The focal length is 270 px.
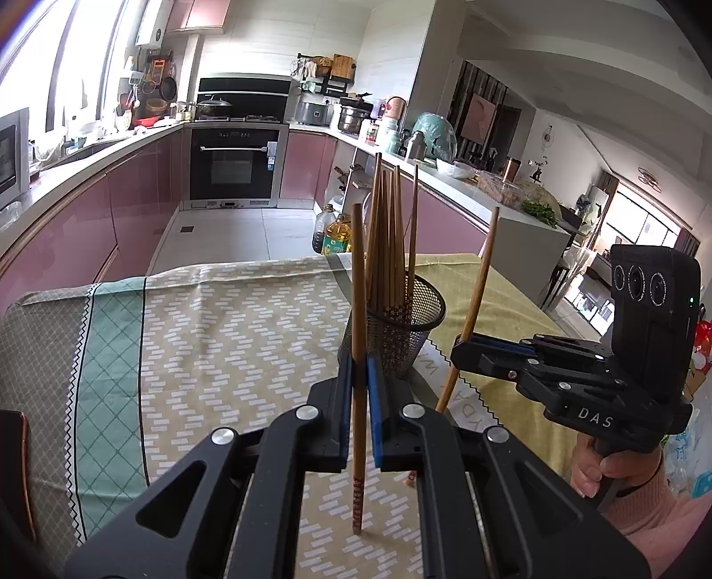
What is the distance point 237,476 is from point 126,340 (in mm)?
280

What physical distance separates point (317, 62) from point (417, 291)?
2.864 meters

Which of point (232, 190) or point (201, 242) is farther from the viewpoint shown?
point (232, 190)

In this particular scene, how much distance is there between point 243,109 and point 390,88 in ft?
4.423

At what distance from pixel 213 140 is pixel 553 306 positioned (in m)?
4.035

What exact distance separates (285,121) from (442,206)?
6.635ft

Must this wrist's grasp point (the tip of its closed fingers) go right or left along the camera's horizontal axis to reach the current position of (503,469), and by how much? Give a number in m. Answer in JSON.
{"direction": "right", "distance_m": 0.038}

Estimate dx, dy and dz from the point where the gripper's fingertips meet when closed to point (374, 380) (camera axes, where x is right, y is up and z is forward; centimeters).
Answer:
(0.7, 0.0, -3.2)

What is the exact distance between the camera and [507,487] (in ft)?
0.150

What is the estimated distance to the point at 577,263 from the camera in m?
3.718

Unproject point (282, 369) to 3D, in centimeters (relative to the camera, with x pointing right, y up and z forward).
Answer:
(-7.7, -8.3, 26.7)

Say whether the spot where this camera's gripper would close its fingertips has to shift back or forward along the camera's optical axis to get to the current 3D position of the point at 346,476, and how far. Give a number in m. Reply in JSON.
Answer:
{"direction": "forward", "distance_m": 0.060}

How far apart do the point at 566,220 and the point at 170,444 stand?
316.9cm

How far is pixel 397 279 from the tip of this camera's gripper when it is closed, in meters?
0.155

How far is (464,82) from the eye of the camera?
8.918 ft

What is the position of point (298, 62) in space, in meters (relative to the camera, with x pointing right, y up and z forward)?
(-0.574, 2.231, 1.973)

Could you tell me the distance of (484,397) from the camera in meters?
0.288

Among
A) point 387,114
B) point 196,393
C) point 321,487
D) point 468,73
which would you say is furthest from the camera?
point 468,73

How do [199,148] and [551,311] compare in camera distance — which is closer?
[199,148]

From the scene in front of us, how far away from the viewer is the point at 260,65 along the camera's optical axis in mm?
1876

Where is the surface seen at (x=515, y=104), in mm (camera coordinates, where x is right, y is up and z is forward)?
(2599, 3004, 3155)

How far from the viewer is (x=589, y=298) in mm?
3208

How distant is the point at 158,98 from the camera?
4.990 feet

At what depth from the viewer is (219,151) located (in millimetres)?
1871

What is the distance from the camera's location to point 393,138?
141.8cm

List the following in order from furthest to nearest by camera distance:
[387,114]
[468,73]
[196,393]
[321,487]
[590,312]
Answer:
1. [590,312]
2. [468,73]
3. [387,114]
4. [196,393]
5. [321,487]

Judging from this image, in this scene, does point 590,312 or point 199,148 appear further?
point 590,312
